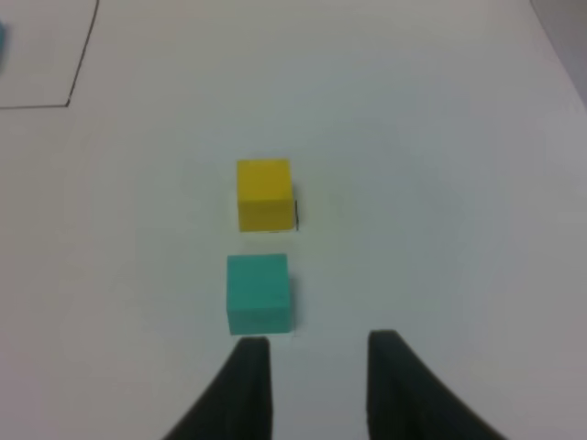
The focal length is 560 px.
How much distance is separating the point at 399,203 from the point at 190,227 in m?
0.168

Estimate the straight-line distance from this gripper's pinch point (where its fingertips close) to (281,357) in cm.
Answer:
25.5

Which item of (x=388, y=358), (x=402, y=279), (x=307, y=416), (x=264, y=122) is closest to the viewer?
(x=388, y=358)

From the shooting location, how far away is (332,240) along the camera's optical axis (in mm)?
427

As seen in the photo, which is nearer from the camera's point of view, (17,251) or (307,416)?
(307,416)

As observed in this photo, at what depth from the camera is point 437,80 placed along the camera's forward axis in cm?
55.2

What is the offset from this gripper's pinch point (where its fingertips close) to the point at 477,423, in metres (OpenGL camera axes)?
(0.024, 0.000, 0.038)

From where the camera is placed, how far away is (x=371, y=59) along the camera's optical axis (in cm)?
56.9

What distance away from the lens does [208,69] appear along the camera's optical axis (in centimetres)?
54.8

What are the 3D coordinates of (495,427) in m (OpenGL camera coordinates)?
(0.123, -0.127, -0.346)

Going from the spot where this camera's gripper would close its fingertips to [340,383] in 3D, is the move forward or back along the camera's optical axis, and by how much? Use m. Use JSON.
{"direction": "forward", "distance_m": 0.239}

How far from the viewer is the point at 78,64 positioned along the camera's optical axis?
0.543 metres

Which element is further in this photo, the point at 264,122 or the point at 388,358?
the point at 264,122

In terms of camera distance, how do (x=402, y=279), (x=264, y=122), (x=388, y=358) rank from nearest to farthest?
(x=388, y=358)
(x=402, y=279)
(x=264, y=122)

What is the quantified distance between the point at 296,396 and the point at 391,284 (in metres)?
0.108

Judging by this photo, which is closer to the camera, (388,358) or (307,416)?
(388,358)

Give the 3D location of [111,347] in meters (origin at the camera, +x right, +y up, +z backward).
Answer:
(-0.120, -0.083, -0.367)

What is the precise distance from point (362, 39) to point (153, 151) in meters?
0.257

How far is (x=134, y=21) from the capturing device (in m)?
0.591

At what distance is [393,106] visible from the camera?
52.6cm

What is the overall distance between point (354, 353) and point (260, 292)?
7.6 centimetres

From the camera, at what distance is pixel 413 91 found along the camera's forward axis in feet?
1.771

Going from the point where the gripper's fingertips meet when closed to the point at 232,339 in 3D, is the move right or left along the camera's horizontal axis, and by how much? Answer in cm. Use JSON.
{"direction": "left", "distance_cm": 4.5}

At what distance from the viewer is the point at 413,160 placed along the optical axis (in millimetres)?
483

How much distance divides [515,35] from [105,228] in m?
0.467

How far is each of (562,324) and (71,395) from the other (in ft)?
1.074

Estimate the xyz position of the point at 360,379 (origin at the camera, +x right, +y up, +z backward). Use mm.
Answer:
(42, -102, -361)
